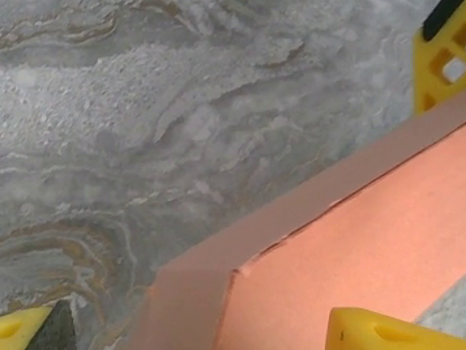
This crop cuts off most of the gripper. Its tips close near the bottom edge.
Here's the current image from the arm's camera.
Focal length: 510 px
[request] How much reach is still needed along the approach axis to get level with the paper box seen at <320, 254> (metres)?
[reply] About 0.028 metres.
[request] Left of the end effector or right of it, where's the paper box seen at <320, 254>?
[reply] Going by the photo, right.
